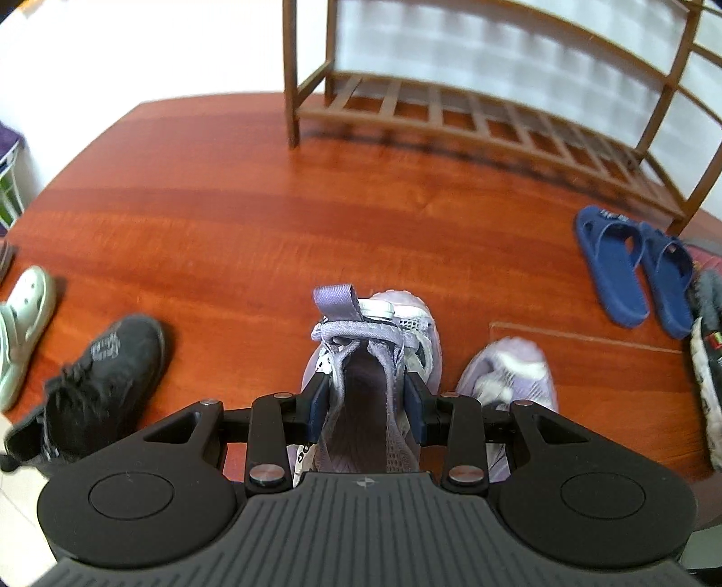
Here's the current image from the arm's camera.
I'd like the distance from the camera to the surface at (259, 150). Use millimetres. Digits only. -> 433
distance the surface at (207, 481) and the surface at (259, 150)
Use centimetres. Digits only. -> 46.8
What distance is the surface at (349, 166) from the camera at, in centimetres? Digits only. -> 41.6
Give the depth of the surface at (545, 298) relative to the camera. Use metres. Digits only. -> 0.311
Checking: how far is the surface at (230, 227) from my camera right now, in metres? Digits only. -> 0.336
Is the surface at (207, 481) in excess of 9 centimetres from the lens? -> no
